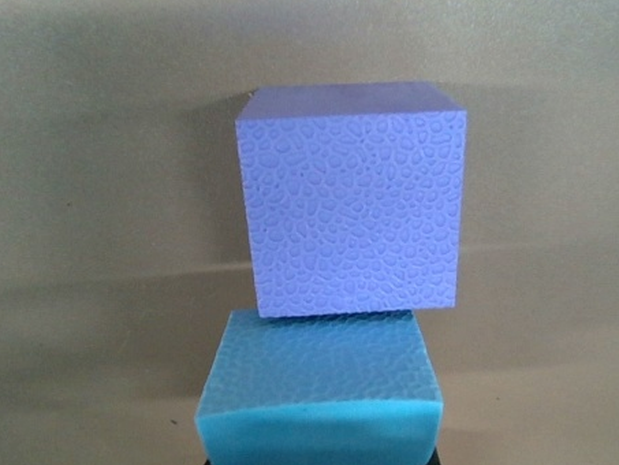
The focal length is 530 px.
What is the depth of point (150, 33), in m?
0.18
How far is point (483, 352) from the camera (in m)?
0.25
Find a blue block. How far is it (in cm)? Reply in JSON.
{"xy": [320, 412], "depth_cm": 12.4}
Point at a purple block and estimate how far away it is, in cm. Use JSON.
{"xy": [353, 168], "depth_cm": 14.4}
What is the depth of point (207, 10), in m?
0.18
